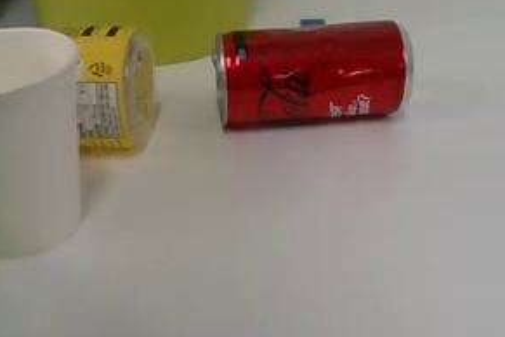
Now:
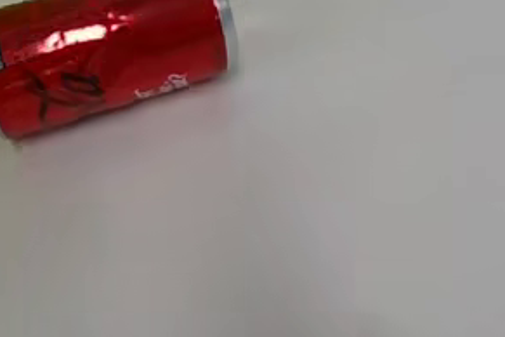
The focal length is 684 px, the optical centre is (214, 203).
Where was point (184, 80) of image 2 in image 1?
[367, 106]
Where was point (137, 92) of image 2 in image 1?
[331, 106]
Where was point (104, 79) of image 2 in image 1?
[313, 89]
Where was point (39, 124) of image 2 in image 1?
[256, 115]
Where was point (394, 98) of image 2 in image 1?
out of view
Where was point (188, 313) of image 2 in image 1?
[358, 238]
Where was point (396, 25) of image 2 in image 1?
out of view
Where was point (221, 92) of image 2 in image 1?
[389, 129]
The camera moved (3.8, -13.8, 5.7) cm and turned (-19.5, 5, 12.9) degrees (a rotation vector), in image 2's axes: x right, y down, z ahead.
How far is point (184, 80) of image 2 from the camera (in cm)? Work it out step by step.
Match in image 1: (367, 106)
Lens distortion: small
With the camera's turn undone = (367, 106) rotated by (19.5, -5, -12.9) degrees = (264, -179)
Parallax in y = -179 - 80 = -259 px
Pixels from centre = -179 - 203 = -382 px
Depth = (focal length * move down - pixels from centre * move ahead) / parallax = (684 * (-13.8) - (-382) * 5.7) / (-259) = (-9439.2 - (-2177.4)) / (-259) = -7261.8 / (-259) = 28.0 cm
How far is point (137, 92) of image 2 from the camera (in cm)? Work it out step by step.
Match in image 1: (331, 106)
Lens distortion: small
With the camera's turn undone = (331, 106) rotated by (19.5, -5, -12.9) degrees = (225, -171)
Parallax in y = -171 - 92 = -263 px
Pixels from centre = -171 - 203 = -374 px
Depth = (focal length * move down - pixels from centre * move ahead) / parallax = (684 * (-13.8) - (-374) * 5.7) / (-263) = (-9439.2 - (-2131.8)) / (-263) = -7307.4 / (-263) = 27.8 cm
